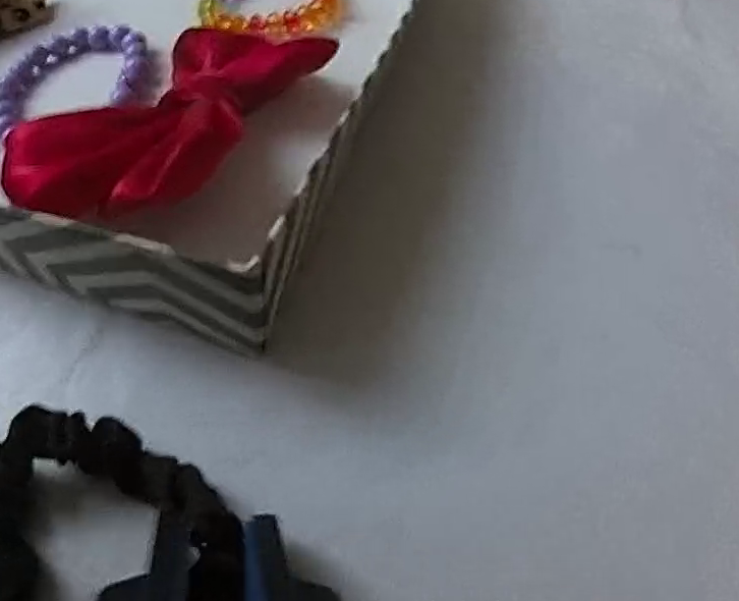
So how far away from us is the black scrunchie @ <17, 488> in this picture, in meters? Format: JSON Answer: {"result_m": 0.117}
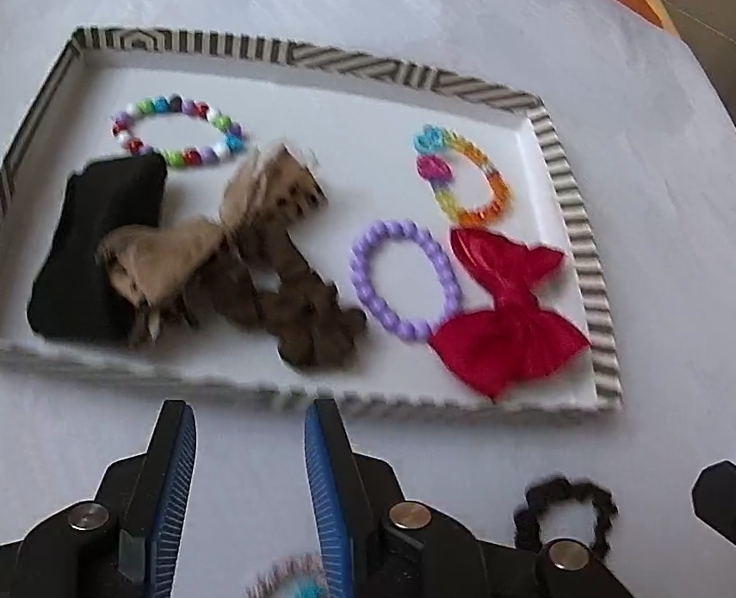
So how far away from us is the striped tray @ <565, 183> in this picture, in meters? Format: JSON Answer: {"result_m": 0.325}
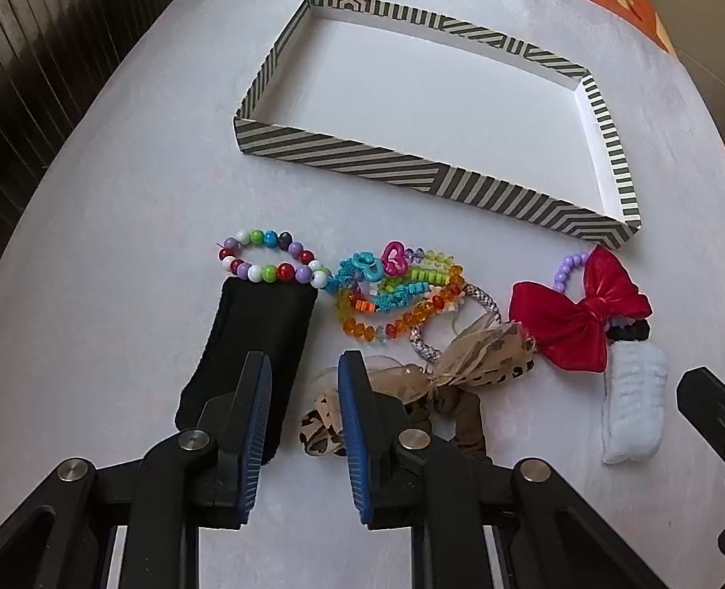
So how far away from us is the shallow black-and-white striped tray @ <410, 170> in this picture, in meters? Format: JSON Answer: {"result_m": 0.265}
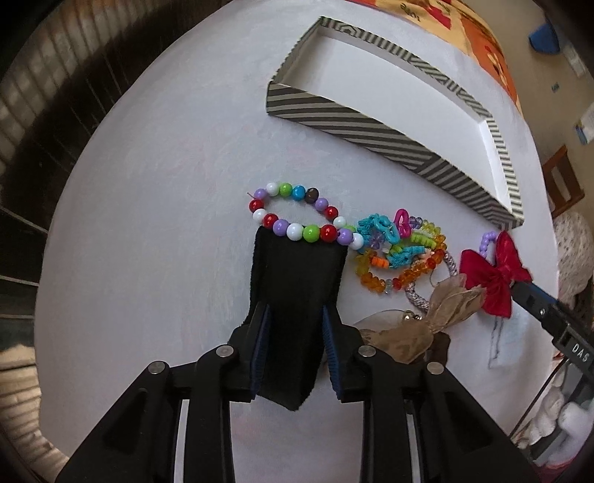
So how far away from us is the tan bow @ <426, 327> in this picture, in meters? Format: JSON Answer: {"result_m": 0.128}
